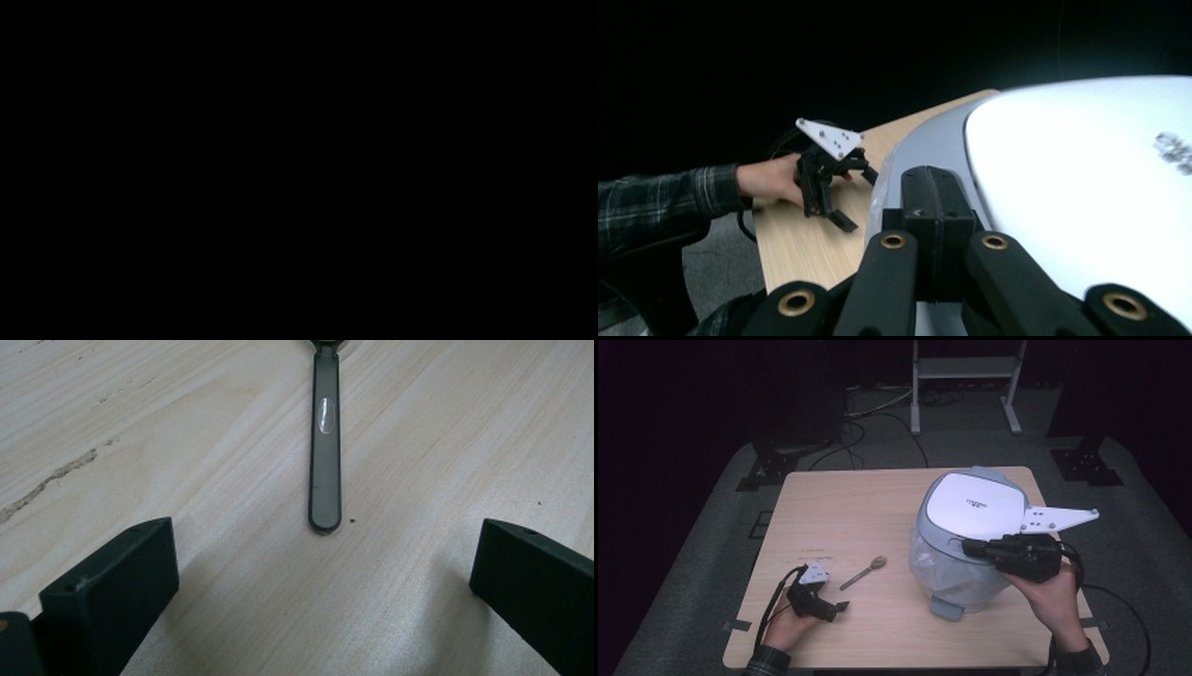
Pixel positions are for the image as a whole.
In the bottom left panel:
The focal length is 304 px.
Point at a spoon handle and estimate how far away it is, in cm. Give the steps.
Pixel: (325, 445)
Edge pixels: (312, 437), (340, 437)
Size in the image = 340 - 312 = 28 px
True size: about 1.1 cm
Distance from the camera = focal length * true size / size in the image = 304 * 1.1 / 28 = 11.9 cm
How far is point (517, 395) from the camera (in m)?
0.135
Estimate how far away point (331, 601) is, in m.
0.097
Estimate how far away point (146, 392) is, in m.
0.135
